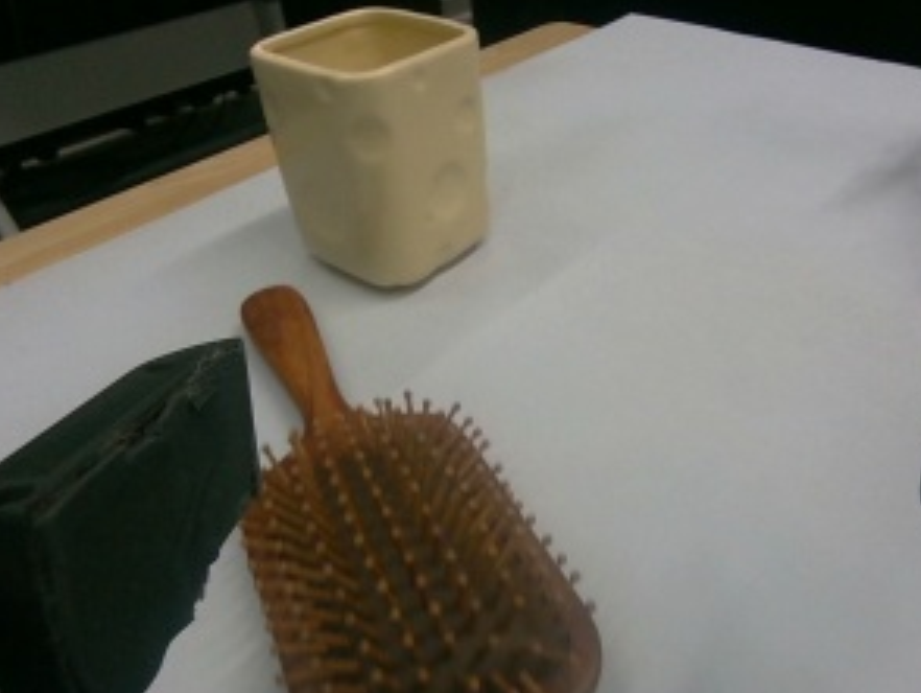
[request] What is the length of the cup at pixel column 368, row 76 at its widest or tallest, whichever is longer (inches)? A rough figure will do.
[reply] I'd say 5 inches.
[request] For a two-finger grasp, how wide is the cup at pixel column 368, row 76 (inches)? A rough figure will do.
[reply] It measures about 4 inches.
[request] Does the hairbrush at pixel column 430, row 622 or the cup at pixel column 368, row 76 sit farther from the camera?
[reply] The cup, by depth.
